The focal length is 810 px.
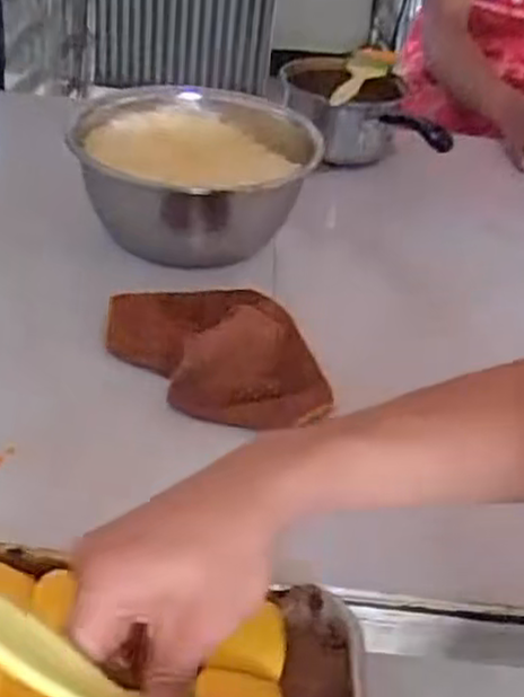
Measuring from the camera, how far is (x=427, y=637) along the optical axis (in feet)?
1.730

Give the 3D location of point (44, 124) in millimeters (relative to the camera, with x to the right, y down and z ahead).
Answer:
(-311, -317, 1154)

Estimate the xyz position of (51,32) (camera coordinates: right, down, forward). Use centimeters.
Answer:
(-44.3, -65.9, 170.6)

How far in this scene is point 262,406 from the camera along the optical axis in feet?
2.069

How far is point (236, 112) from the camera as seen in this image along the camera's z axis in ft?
3.030

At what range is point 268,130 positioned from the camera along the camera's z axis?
89.7cm

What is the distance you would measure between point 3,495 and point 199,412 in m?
0.419

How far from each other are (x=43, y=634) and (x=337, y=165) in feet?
2.796

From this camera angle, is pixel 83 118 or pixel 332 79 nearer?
pixel 83 118

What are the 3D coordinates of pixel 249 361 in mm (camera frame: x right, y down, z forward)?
(-11, 11, 644)

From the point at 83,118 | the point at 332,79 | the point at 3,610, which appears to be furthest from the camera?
the point at 332,79

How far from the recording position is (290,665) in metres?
0.447

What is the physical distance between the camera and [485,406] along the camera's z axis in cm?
38.9

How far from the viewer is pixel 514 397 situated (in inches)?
15.56

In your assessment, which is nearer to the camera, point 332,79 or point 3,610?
point 3,610

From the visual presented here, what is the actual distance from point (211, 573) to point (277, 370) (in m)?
0.343

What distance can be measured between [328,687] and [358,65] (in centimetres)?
81.3

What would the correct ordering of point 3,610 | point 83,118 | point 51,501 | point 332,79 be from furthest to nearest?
point 332,79
point 51,501
point 83,118
point 3,610

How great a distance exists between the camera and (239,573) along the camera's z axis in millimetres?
321

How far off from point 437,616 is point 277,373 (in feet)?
0.727

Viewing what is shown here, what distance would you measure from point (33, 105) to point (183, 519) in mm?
944

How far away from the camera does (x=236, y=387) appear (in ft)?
2.056
